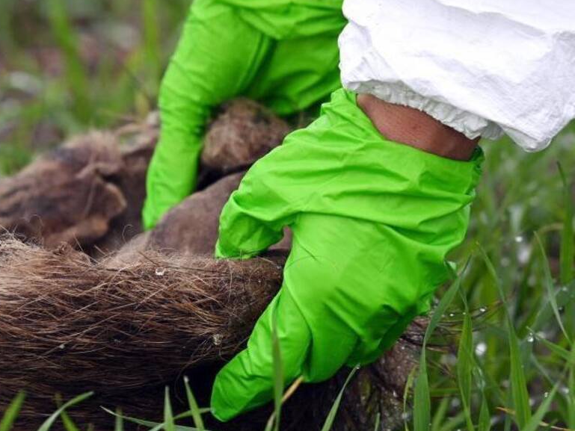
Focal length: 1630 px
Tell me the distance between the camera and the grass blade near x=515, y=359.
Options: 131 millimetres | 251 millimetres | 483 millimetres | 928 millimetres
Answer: 928 millimetres
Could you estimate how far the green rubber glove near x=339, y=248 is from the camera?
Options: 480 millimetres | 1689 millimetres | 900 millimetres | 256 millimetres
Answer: 900 millimetres
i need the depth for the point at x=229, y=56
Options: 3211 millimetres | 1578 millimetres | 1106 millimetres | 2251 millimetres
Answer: 1106 millimetres
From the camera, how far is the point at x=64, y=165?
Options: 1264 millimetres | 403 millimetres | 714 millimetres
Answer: 1264 millimetres
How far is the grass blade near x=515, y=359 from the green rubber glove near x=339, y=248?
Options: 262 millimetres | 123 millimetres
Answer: 123 millimetres
